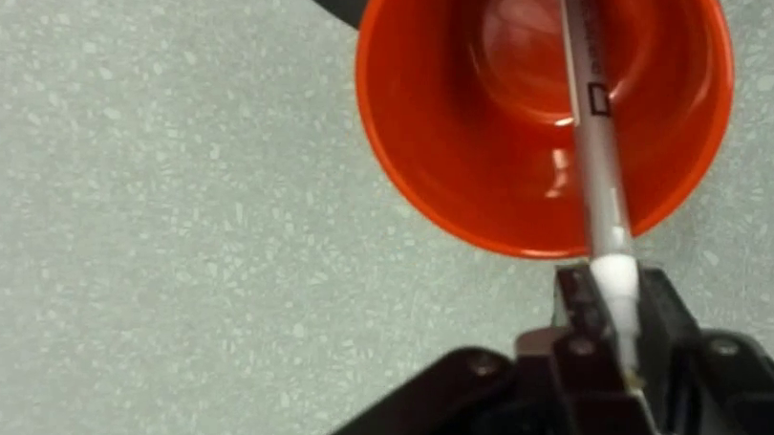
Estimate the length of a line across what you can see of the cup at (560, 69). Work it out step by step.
Actual size ≈ 8.5 cm
Opposite edges: (358, 106), (729, 40)
Size in pixels = √((729 − 358)² + (106 − 40)²) = 377 px
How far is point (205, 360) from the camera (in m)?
0.34
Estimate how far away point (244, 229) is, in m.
0.30
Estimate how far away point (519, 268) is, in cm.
28.6
